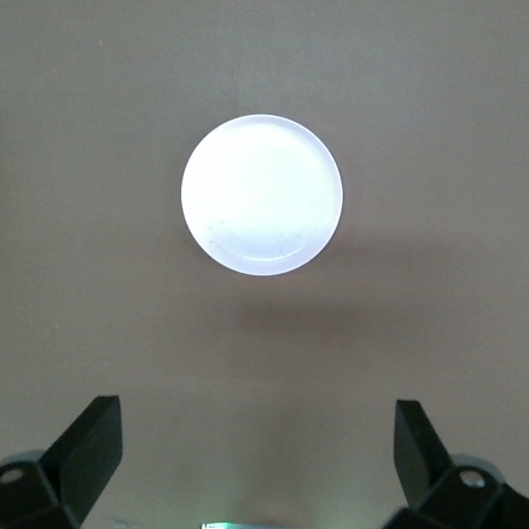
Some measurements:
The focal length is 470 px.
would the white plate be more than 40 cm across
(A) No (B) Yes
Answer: A
